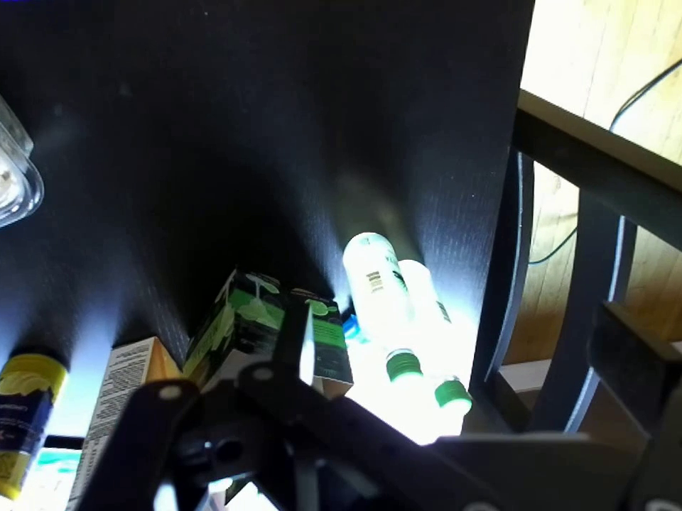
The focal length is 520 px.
The spot at pixel (462, 111) is how far from the camera, in centimetres? No need to be exact. Answer in a sentence.
The photo places the spot at pixel (462, 111) at a depth of 44 cm.
Please give distance of the spot at pixel (52, 473) from the spot at pixel (515, 64). (Unit: centimetres) No need to be exact. Answer in a sentence.
The direct distance between the spot at pixel (52, 473) and the spot at pixel (515, 64) works out to 62 cm.
Could you tell me how far apart the spot at pixel (462, 111) and the spot at pixel (34, 127) really are, in centimetres? No need to be exact. Answer in a sentence.
As the crow flies, the spot at pixel (462, 111) to the spot at pixel (34, 127) is 34 cm.
Measure how far the spot at pixel (462, 35) and the spot at pixel (545, 294) are from each other. (Unit: centimetres) No need to be exact. Answer in a sentence.
The segment joining the spot at pixel (462, 35) and the spot at pixel (545, 294) has a length of 137 cm.
